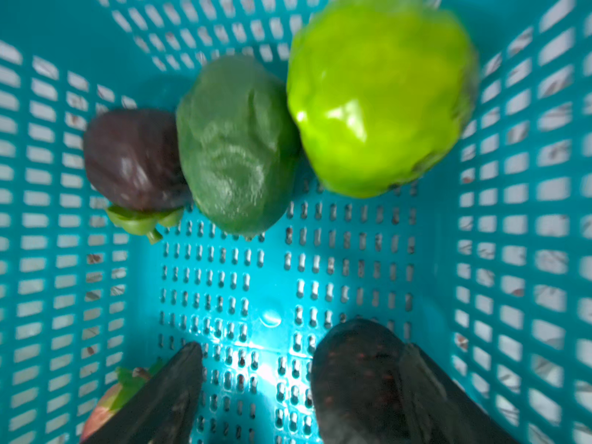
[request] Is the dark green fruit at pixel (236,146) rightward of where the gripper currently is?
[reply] No
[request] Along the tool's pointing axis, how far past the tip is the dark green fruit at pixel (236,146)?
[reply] Close to 4.1 centimeters.
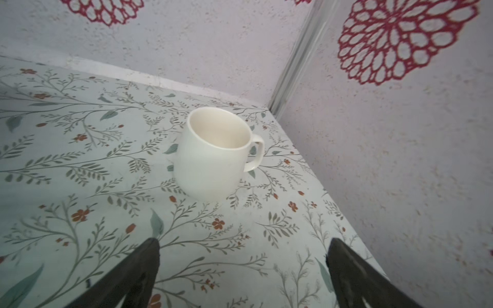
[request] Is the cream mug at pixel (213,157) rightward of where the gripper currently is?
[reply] No
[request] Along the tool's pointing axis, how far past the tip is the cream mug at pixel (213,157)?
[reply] Close to 9.8 centimeters.
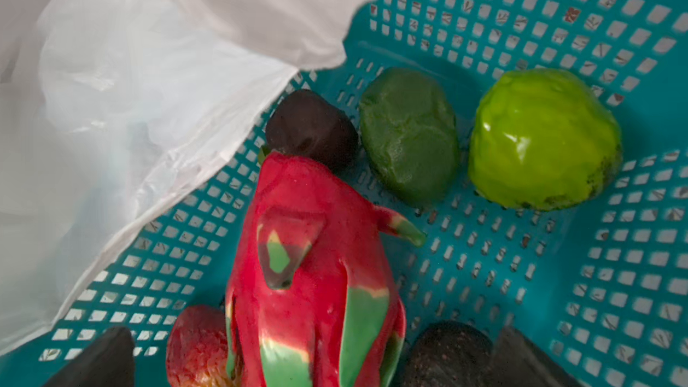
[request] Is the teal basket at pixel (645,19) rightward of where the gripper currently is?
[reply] Yes
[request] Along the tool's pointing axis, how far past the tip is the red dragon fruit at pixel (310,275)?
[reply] Close to 5.6 centimeters.
